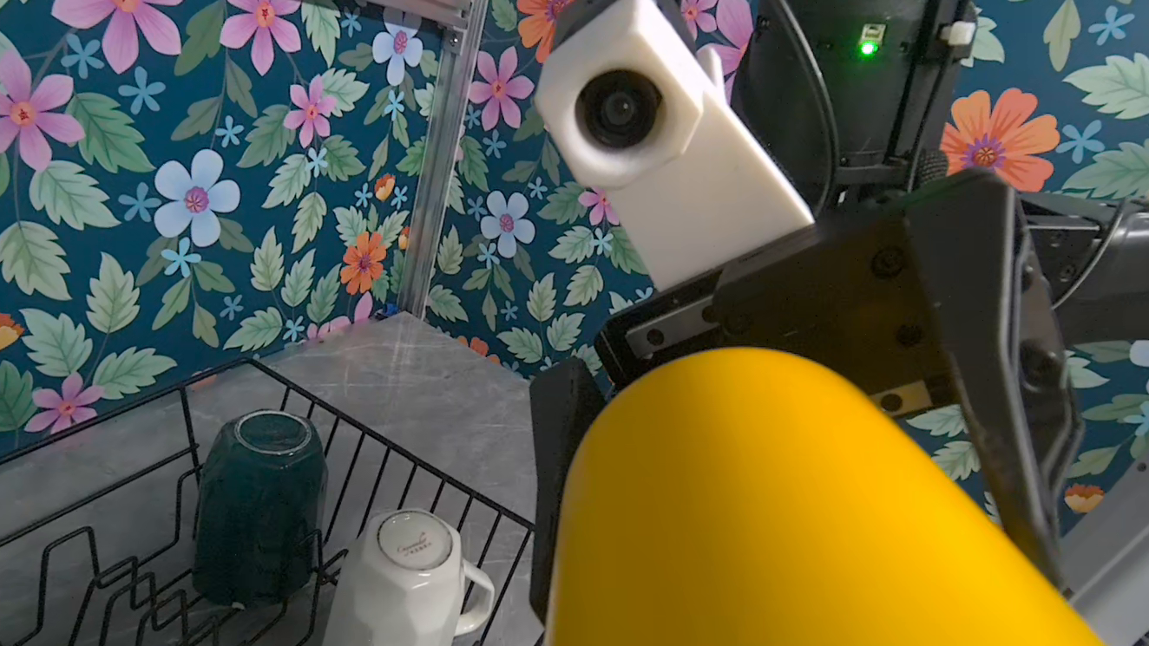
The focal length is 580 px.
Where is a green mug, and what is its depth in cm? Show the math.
Location: (258, 503)
Opposite edges: (247, 605), (272, 410)
Size in pixels = √((272 - 247)² + (605 - 410)²) = 197 px
Real size ≈ 13.1 cm
Distance = focal length × real size / size in pixels = 580 × 13.1 / 197 = 38.6 cm
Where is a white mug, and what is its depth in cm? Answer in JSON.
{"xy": [396, 621], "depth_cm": 33.7}
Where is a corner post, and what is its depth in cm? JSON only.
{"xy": [450, 134], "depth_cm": 82.6}
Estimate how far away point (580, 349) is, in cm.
87.5
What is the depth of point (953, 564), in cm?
6.4
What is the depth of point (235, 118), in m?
0.559
